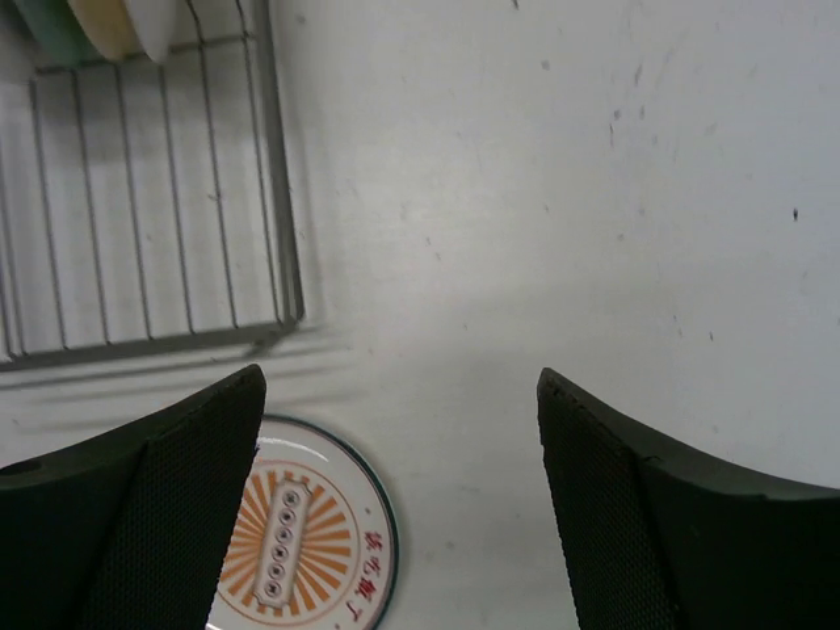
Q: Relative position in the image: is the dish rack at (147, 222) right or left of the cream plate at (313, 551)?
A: Left
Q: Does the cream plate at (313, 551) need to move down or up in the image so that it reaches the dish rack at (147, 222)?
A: Up
